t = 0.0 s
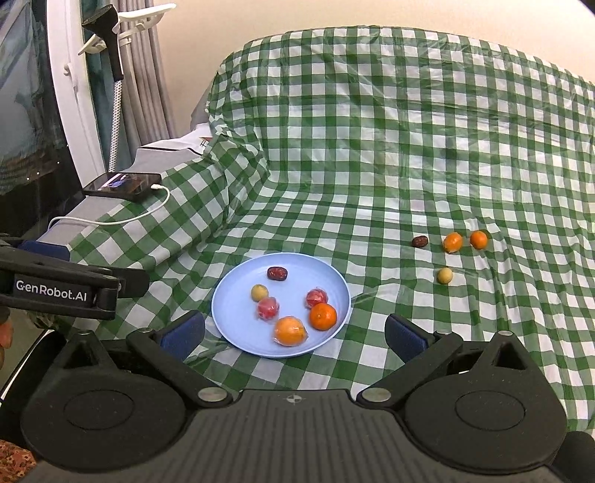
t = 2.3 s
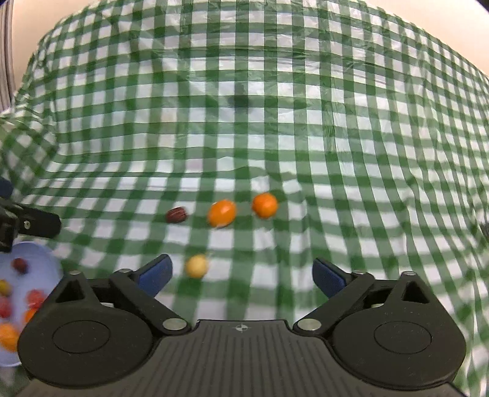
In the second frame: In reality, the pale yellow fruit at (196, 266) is 1.1 in wide.
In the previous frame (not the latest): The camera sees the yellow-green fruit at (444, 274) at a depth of 15.9 in.
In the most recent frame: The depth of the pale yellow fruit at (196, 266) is 9.7 in.
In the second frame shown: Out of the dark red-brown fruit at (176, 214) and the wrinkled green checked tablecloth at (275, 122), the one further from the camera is the wrinkled green checked tablecloth.
